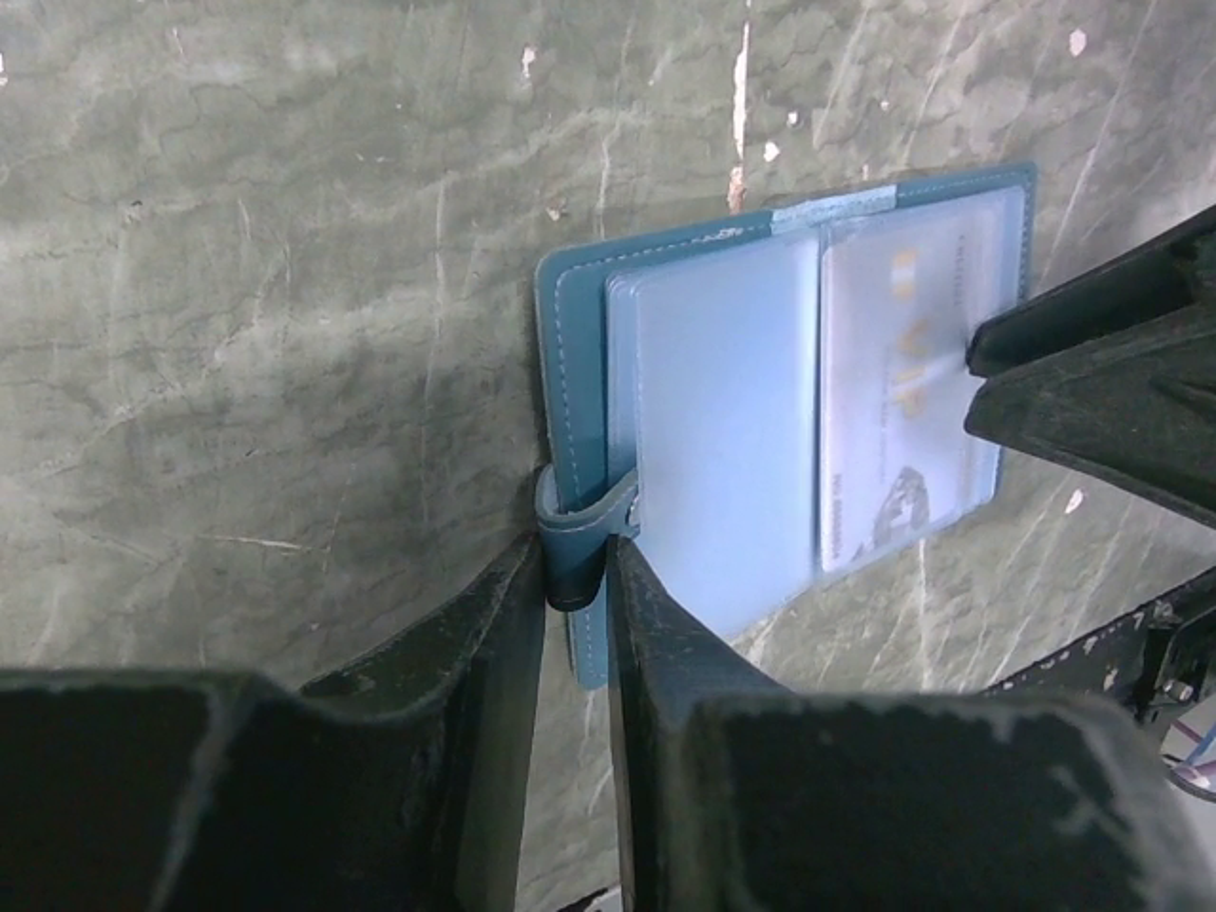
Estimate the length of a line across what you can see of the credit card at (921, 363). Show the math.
Real size ≈ 9.3 cm
Edge pixels: (919, 536), (923, 205)
Apparent size = √((923 − 919)² + (536 − 205)²) = 331 px
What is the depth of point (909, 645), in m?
0.253
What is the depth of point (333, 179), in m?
0.120
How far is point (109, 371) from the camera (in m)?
0.113
